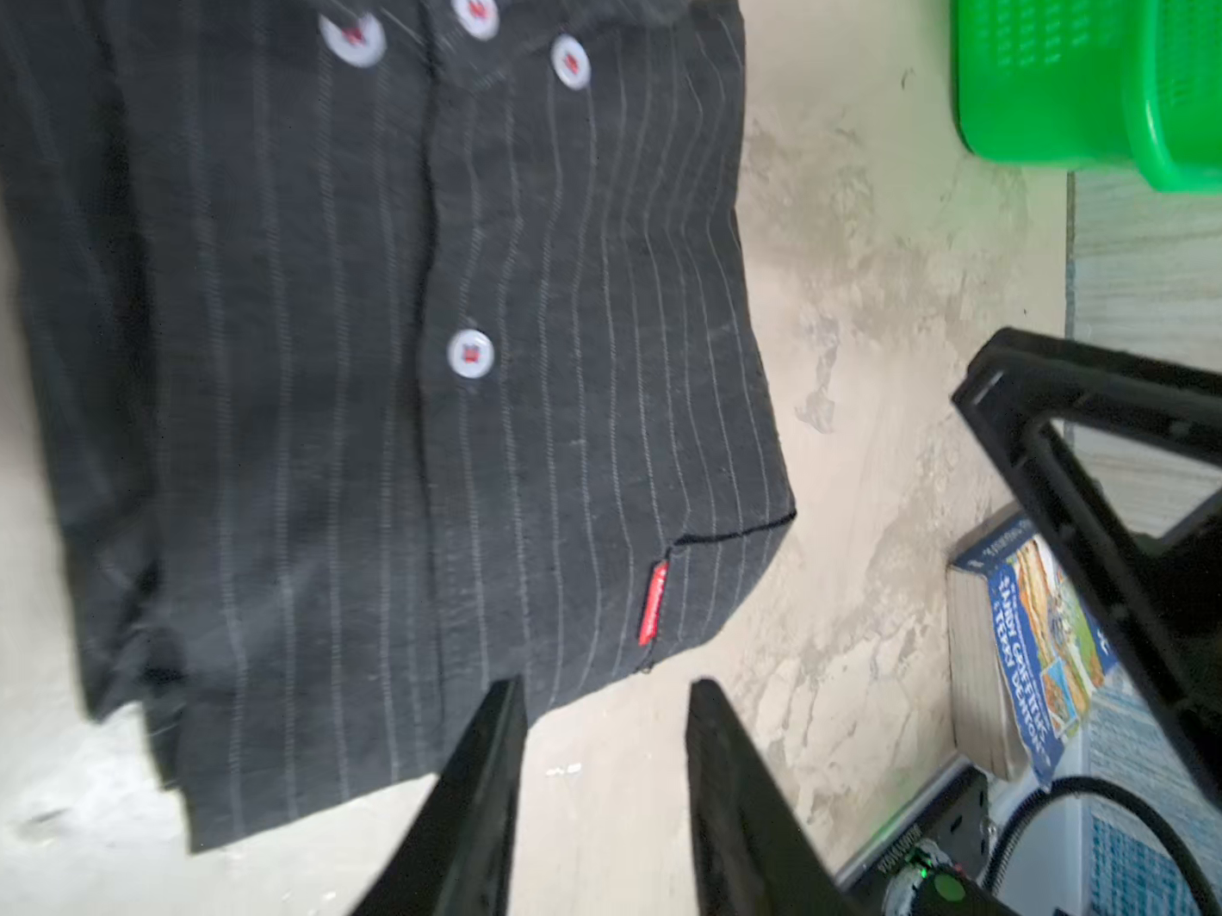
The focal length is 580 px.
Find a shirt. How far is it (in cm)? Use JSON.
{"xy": [365, 132], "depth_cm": 12.8}
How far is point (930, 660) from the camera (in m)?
0.371
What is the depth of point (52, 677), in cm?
14.0
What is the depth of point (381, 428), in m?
0.137
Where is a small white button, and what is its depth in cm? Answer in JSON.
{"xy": [572, 64], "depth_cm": 15.6}
